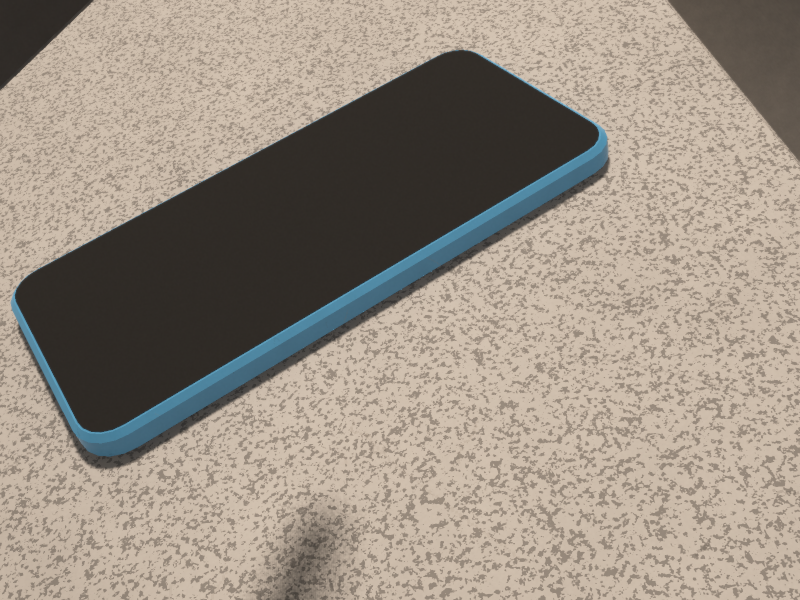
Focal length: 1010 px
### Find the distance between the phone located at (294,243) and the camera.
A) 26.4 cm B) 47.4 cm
A)

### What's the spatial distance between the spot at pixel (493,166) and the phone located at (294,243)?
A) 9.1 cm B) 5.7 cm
B)

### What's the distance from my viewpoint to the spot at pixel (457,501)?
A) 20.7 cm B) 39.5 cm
A)

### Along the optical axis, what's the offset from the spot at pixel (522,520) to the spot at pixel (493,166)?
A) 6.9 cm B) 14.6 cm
A)

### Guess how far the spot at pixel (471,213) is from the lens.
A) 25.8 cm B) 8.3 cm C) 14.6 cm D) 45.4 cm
A)

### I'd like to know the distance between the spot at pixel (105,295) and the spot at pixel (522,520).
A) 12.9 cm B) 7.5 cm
A)

